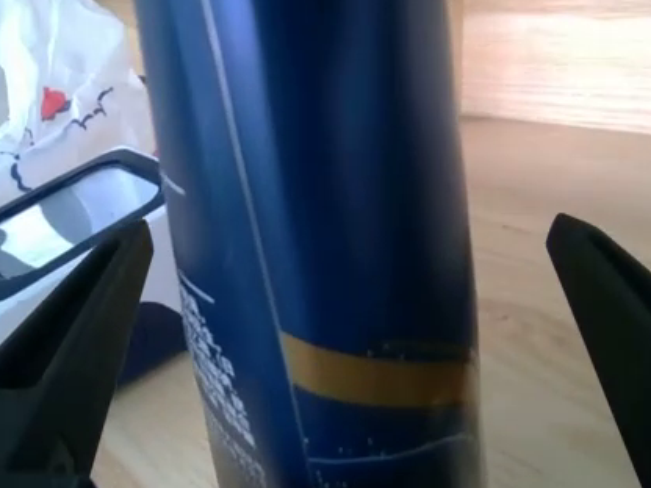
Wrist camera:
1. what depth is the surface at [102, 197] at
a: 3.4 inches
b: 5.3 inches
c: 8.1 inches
c
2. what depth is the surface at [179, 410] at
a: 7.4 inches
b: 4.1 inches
a
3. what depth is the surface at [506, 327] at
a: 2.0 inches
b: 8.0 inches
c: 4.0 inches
b
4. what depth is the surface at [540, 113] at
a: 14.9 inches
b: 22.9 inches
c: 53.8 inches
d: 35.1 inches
a
